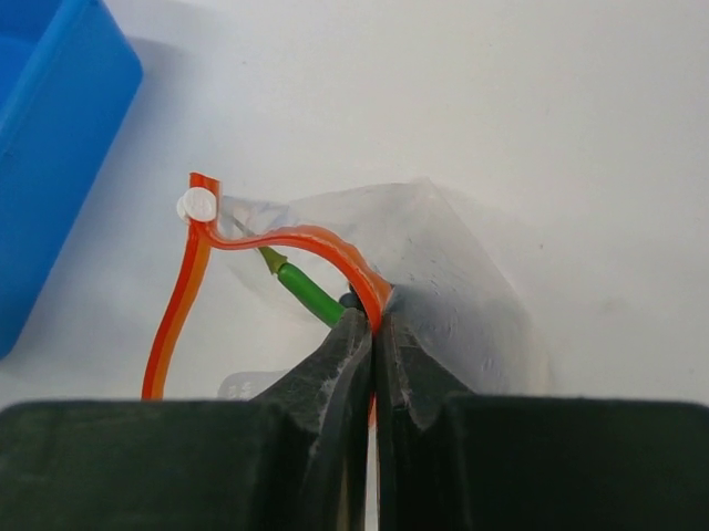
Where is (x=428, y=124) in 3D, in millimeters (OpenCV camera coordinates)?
(69, -132, 443)

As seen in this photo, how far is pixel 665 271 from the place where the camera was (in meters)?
0.369

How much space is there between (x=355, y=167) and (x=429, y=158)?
69mm

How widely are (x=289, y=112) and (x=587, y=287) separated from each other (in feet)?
1.044

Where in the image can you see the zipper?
(293, 240)

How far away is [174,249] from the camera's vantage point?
0.451 meters

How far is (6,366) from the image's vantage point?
44.5cm

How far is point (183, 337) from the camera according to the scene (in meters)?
0.423

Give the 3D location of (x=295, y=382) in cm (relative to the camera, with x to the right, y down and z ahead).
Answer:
(-1.1, 2.2, 9.2)

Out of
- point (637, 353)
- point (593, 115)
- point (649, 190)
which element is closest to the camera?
point (637, 353)

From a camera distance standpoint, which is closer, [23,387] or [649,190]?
[649,190]

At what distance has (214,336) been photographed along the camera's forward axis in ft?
1.376

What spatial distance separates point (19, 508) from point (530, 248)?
1.315 ft

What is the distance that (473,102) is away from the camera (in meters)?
0.441

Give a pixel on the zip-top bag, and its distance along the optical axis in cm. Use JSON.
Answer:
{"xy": [448, 254], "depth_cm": 39.7}

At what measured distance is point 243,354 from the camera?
0.411 metres

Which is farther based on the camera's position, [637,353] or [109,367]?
[109,367]

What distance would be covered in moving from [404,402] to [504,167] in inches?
14.88

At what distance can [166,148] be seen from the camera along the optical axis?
0.485 metres
